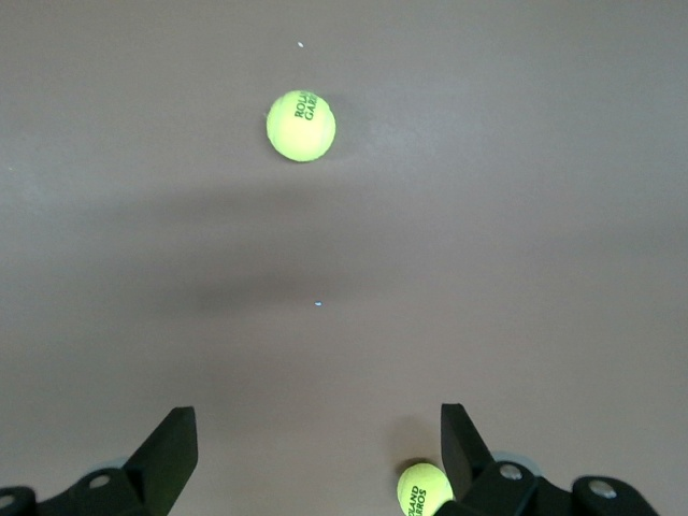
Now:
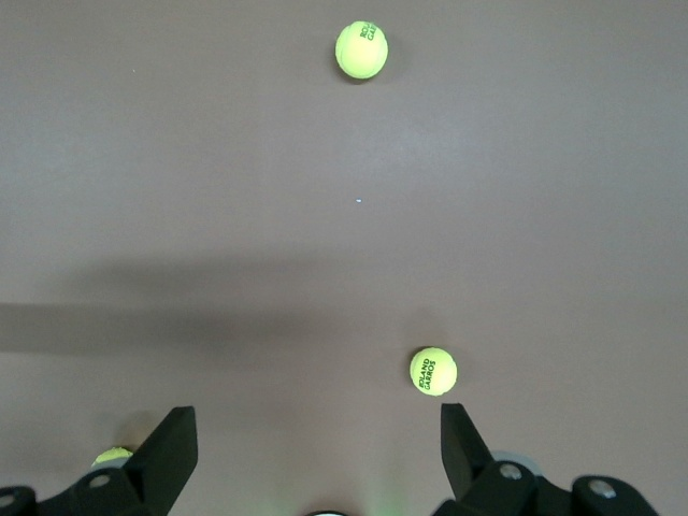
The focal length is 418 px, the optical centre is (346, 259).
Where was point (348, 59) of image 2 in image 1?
[284, 144]
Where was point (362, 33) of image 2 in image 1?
[298, 112]
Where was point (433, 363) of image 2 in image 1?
[424, 493]
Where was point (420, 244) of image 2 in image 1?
[398, 347]
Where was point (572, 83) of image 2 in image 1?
[574, 139]
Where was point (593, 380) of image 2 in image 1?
[612, 475]
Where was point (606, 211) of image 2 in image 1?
[621, 288]
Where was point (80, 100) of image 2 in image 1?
out of view
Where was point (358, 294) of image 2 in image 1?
[328, 409]
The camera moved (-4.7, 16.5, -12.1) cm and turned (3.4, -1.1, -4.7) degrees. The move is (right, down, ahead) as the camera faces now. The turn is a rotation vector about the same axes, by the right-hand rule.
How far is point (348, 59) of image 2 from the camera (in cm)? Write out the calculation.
In image 1: (284, 144)
Lens distortion: small
Without the rotation = (284, 144) rotated by (-3.4, 1.1, 4.7) degrees = (301, 166)
Shift in y = 166 - 59 = 107 px
Pixels from centre = 166 - 259 = -93 px
Depth = (focal length * move down - pixels from centre * move ahead) / shift = (418 * 16.5 - (-93) * (-12.1)) / 107 = (6897 - 1125.3) / 107 = 5771.7 / 107 = 53.9 cm
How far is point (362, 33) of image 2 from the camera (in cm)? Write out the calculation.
In image 1: (298, 112)
Lens distortion: small
Without the rotation = (298, 112) rotated by (-3.4, 1.1, 4.7) degrees = (318, 137)
Shift in y = 137 - 33 = 104 px
Pixels from centre = 137 - 259 = -122 px
Depth = (focal length * move down - pixels from centre * move ahead) / shift = (418 * 16.5 - (-122) * (-12.1)) / 104 = (6897 - 1476.2) / 104 = 5420.8 / 104 = 52.1 cm
